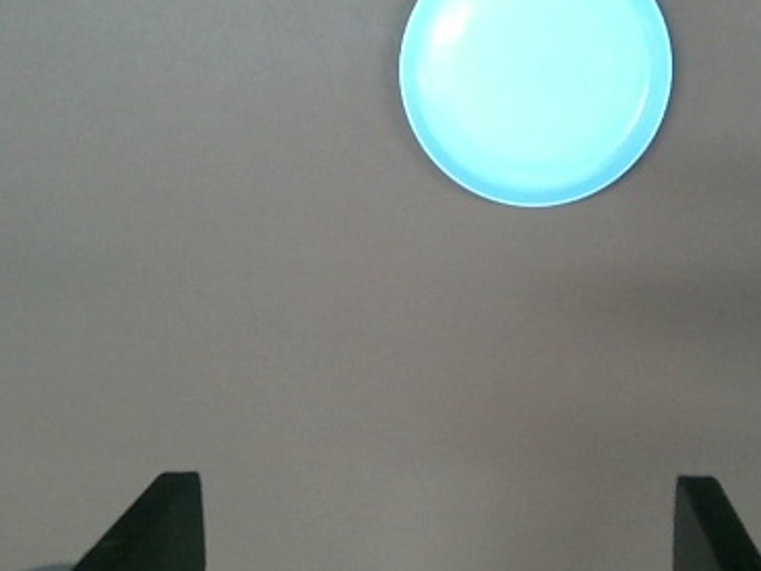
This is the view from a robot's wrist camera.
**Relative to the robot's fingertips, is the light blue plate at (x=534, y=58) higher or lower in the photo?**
Higher.

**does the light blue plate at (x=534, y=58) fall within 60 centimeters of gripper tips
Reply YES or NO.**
YES.

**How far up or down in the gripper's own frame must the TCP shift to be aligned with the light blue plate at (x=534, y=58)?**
13.7 centimeters up.

